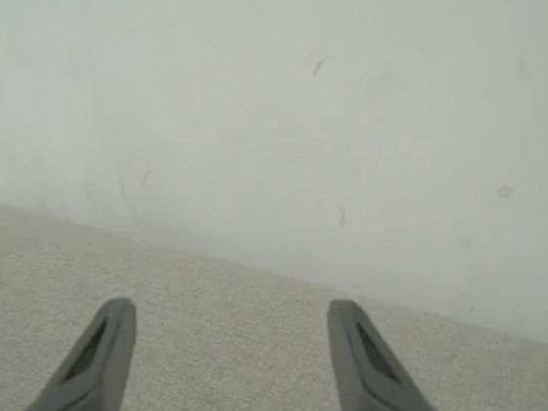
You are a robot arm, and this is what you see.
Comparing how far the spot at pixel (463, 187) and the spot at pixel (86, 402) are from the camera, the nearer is the spot at pixel (86, 402).
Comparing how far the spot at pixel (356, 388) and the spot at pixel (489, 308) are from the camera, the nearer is the spot at pixel (356, 388).
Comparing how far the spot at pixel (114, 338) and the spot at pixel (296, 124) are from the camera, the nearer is the spot at pixel (114, 338).
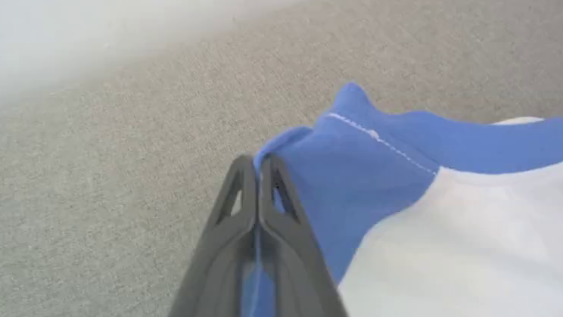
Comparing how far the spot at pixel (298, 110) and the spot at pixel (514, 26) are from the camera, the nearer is the spot at pixel (298, 110).
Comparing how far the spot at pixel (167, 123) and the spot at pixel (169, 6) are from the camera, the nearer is the spot at pixel (167, 123).
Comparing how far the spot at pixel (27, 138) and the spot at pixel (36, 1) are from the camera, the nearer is the spot at pixel (27, 138).
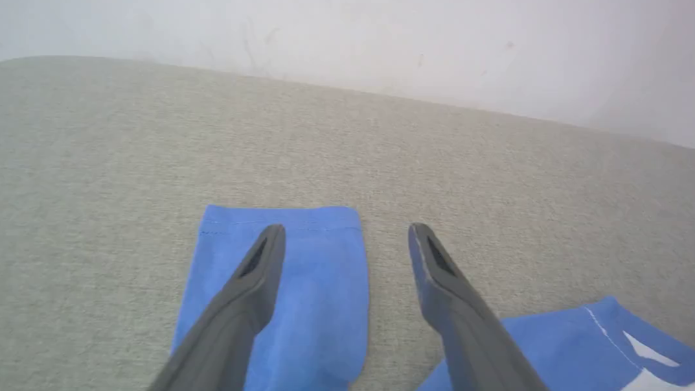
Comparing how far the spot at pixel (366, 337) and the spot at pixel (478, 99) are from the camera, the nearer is the spot at pixel (366, 337).
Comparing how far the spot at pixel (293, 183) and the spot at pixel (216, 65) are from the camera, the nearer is the spot at pixel (293, 183).
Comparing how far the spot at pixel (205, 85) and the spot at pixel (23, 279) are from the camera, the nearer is the spot at pixel (23, 279).
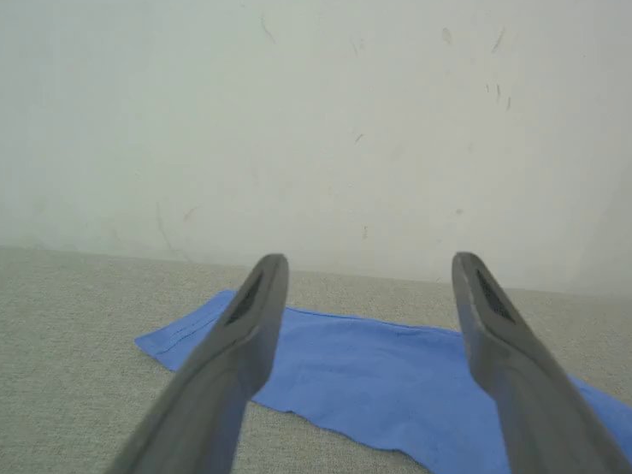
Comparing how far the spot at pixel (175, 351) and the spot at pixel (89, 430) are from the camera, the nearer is the spot at pixel (89, 430).
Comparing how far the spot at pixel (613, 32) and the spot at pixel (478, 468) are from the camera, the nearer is the spot at pixel (478, 468).
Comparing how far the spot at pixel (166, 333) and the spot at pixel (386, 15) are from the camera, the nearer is the spot at pixel (166, 333).
